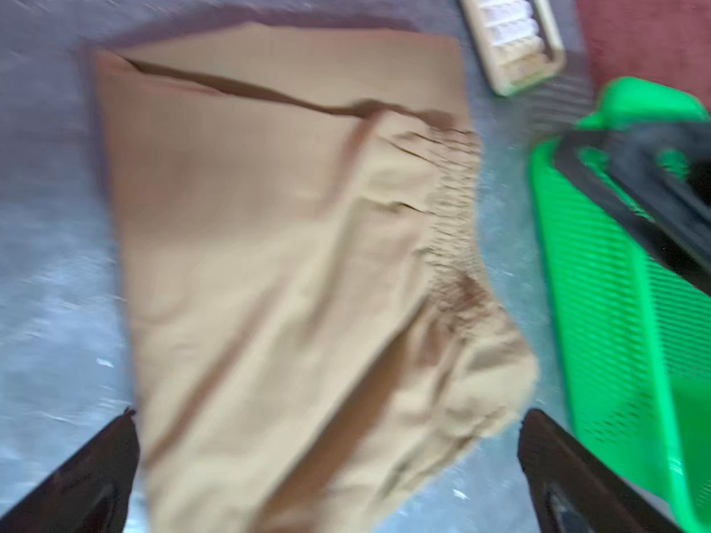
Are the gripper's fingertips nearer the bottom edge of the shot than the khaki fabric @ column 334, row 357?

yes

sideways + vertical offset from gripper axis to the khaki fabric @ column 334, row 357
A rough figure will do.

1 cm right, 8 cm down

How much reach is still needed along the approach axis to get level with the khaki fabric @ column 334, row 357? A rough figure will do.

approx. 10 cm

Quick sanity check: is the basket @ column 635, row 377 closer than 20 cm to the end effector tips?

no

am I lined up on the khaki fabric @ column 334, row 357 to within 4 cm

no

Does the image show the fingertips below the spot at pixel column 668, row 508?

no

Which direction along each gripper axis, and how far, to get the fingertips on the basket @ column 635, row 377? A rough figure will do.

25 cm right, 17 cm down, 16 cm forward

